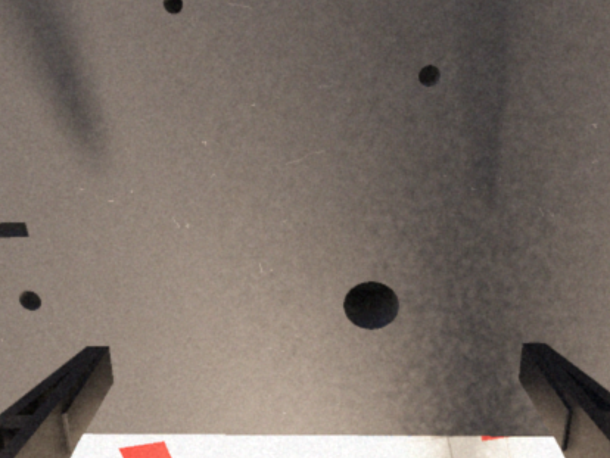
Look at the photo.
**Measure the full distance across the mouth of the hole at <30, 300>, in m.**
0.007 m

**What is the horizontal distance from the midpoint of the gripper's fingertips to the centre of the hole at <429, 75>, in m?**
0.067 m

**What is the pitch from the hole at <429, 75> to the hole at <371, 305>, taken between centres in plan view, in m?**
0.065 m

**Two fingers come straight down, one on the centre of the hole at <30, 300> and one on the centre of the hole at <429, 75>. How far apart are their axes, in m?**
0.129 m

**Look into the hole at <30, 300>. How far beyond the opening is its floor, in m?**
0.004 m

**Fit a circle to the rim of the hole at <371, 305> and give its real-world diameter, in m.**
0.016 m

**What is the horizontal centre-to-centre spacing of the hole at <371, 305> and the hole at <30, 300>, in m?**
0.099 m

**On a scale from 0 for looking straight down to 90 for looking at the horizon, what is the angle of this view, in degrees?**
25 deg

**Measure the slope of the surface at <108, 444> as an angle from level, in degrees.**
0 deg

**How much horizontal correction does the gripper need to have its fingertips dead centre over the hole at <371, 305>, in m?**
0.014 m

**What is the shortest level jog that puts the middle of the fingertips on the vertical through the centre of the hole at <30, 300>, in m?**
0.086 m

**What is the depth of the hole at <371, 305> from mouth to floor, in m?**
0.021 m

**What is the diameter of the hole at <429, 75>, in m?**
0.005 m

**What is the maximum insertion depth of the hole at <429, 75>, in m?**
0.005 m

